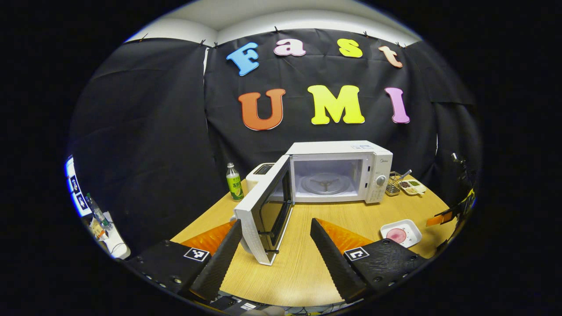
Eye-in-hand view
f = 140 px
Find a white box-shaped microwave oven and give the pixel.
(338,175)
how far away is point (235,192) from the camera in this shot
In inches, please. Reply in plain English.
23.2 inches from the camera.
